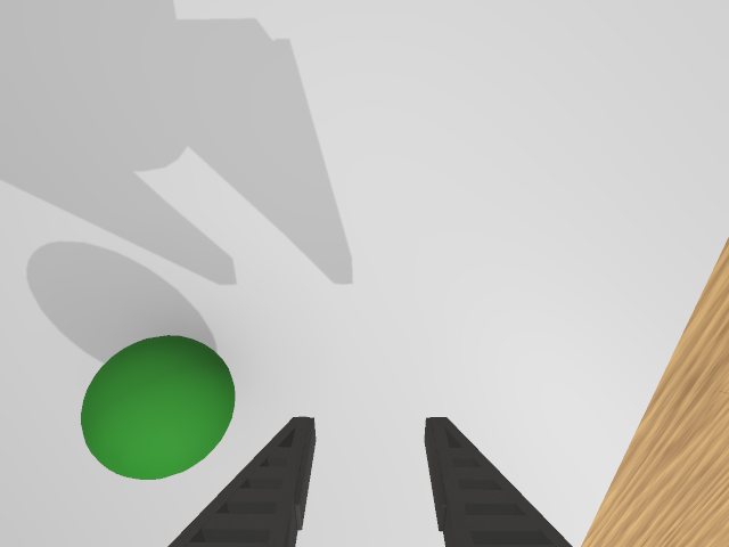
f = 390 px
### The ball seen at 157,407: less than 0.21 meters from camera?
yes

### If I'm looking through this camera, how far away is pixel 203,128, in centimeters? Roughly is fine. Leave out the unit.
11

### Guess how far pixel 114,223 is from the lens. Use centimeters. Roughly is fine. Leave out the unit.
12

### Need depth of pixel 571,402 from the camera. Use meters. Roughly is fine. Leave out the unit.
0.15

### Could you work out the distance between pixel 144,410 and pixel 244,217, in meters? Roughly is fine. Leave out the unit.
0.06

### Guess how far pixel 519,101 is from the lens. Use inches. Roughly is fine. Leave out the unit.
4

